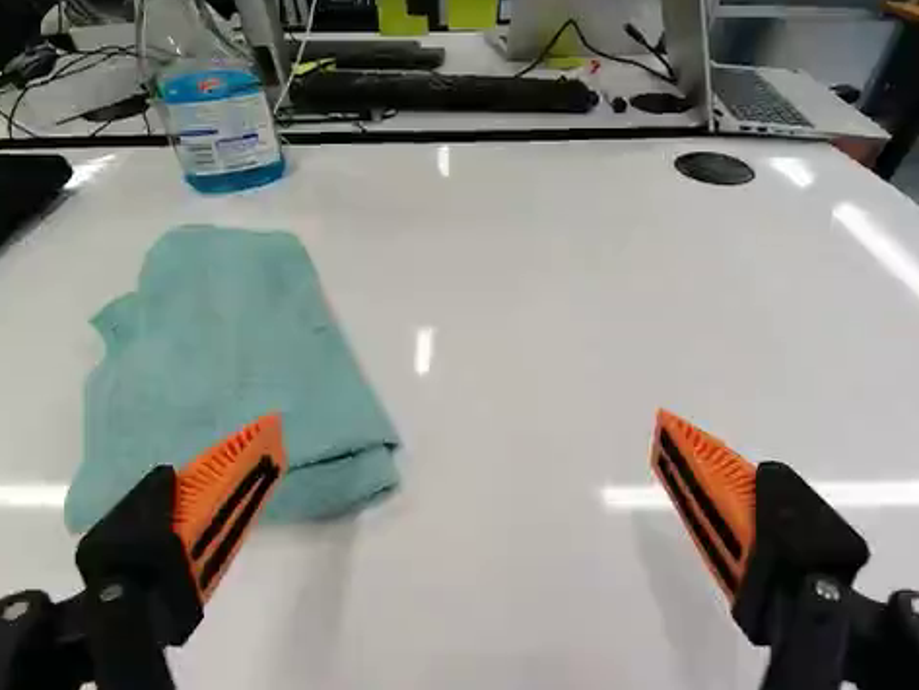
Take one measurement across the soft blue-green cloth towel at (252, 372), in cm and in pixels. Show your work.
Real span ≈ 15.9 cm
Edges: (89, 381), (356, 367)
Span in pixels = √((356 − 89)² + (381 − 367)²) = 267 px
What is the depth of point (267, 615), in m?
0.192
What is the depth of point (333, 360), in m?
0.301
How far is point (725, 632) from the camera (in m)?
0.191
